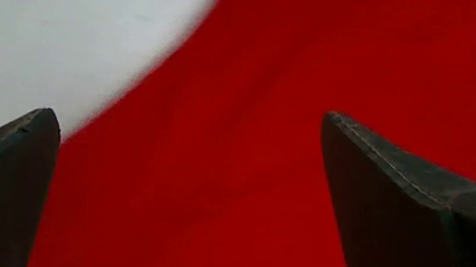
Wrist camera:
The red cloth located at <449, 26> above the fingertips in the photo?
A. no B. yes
B
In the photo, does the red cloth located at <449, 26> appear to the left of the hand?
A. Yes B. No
B
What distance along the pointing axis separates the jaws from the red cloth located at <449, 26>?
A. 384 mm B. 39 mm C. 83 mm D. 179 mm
D
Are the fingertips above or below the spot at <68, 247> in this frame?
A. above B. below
A
